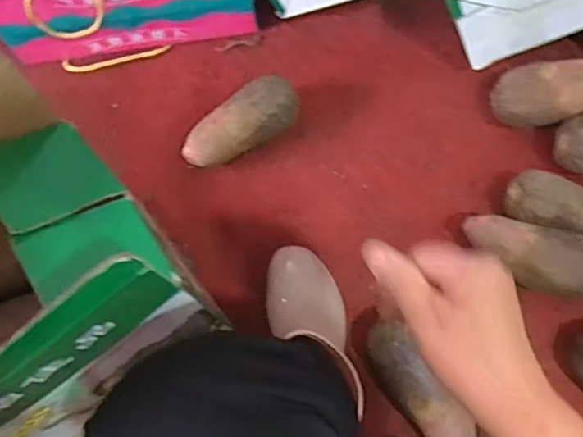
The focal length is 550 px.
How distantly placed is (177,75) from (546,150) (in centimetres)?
51.6

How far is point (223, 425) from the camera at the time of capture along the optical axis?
0.270 metres

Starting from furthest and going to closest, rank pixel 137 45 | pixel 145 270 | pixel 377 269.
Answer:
pixel 137 45, pixel 377 269, pixel 145 270

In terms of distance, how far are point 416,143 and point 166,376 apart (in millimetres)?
568

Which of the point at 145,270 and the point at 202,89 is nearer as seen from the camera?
the point at 145,270

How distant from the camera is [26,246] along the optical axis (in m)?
0.310

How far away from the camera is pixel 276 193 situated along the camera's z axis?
2.389 ft

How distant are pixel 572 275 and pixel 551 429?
1.346 feet

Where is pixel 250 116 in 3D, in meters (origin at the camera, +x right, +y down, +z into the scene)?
(-0.051, -0.128, 0.704)

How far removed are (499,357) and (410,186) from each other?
47.6 cm

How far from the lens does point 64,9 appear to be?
71.0 cm

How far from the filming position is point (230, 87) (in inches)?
30.42

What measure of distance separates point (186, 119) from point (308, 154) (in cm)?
17.2

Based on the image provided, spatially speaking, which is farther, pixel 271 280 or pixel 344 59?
pixel 344 59

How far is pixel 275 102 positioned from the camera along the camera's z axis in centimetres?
70.6

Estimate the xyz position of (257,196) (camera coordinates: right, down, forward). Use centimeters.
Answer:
(-4.4, -2.9, 72.3)

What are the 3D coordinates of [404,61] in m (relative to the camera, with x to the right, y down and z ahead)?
(0.161, -0.224, 0.793)

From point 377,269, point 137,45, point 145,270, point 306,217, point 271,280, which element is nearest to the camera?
point 145,270

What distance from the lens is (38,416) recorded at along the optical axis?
1.095 feet

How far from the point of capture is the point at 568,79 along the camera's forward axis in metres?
0.656

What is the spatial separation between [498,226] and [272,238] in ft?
0.910

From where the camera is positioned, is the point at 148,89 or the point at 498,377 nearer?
the point at 498,377

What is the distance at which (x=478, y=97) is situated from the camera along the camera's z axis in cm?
77.0
